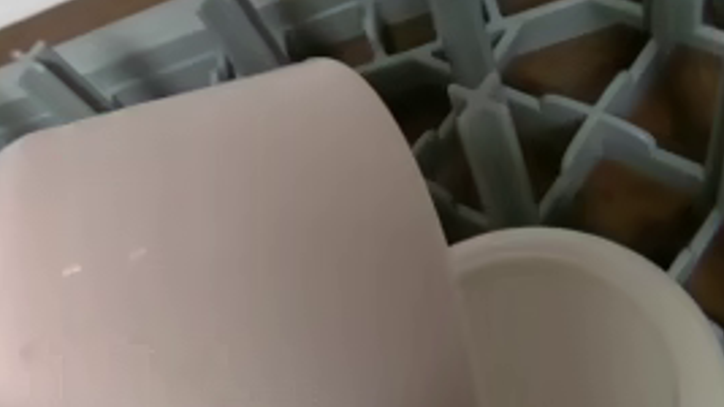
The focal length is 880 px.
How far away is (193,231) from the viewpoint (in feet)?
0.275

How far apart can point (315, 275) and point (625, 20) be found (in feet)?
0.693

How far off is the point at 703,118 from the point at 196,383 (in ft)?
0.697

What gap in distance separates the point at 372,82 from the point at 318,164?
7.88 inches

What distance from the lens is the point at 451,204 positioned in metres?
0.257

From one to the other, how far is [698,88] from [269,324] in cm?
21.0

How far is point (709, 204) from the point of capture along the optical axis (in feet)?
0.789

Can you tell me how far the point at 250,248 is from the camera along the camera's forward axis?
0.084 meters

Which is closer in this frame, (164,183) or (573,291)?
(164,183)

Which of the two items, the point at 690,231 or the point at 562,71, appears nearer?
the point at 690,231

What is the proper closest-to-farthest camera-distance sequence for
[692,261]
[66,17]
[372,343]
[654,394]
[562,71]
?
[372,343] → [654,394] → [692,261] → [562,71] → [66,17]

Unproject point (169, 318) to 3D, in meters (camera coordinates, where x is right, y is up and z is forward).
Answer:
(-0.018, -0.011, 0.080)

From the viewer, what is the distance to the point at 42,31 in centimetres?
35.4

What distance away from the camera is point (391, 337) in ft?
0.268

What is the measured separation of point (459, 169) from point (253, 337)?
0.193 metres

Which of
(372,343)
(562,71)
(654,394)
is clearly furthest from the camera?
(562,71)

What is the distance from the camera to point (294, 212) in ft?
0.281

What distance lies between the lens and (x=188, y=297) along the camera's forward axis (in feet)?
0.265

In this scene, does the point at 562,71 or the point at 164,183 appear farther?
the point at 562,71

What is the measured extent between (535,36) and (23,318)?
22.2 cm

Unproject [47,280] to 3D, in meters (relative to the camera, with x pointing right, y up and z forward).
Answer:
(-0.030, -0.007, 0.080)

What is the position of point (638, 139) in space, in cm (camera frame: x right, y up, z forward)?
(6.9, 1.6, 24.6)

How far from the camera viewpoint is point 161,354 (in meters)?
0.078
